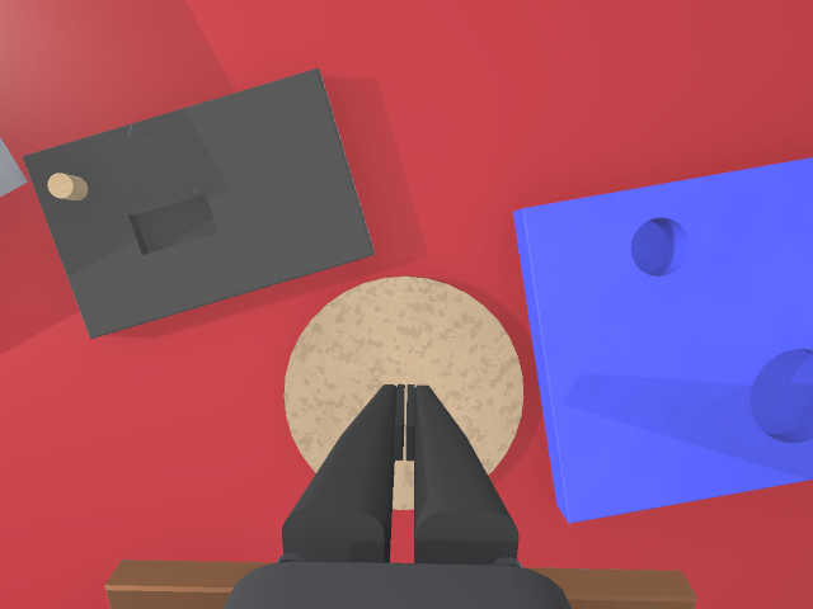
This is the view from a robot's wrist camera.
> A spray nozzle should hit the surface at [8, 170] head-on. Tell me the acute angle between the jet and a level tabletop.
0°
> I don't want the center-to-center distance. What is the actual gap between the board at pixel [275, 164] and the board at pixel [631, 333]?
5 cm
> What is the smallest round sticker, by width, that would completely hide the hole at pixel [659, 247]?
2 cm
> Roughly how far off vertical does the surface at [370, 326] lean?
90°
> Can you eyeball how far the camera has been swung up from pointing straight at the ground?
6°
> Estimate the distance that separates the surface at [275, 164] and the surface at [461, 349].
10 cm
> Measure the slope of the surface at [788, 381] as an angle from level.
0°
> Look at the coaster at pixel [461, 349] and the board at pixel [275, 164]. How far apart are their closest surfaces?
1 cm
